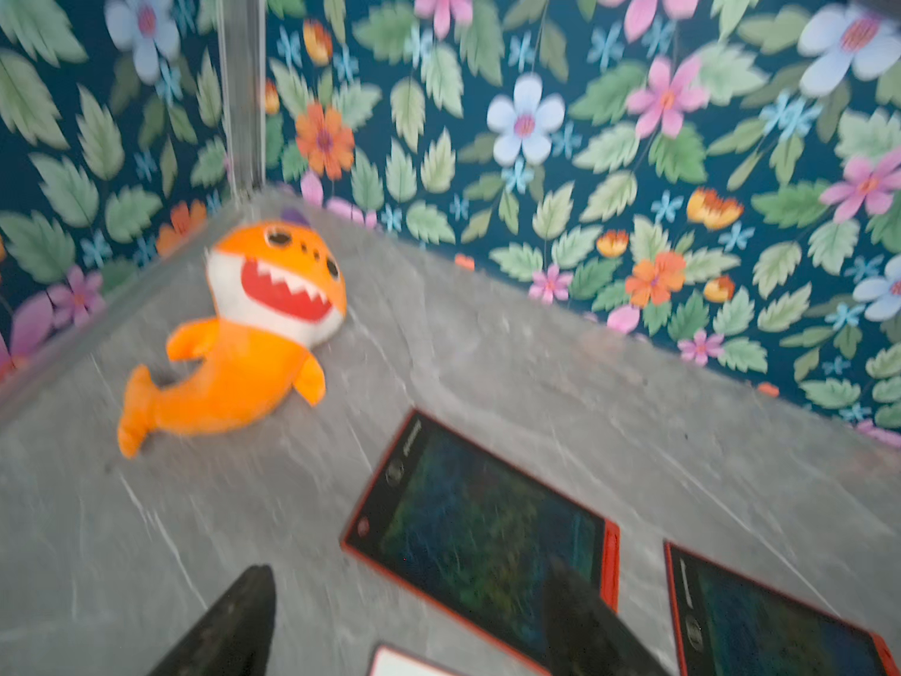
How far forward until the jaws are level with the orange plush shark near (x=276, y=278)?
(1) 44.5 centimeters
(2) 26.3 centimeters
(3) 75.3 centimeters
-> (2) 26.3 centimeters
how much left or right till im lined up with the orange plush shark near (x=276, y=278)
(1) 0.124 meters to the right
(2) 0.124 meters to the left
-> (2) 0.124 meters to the left
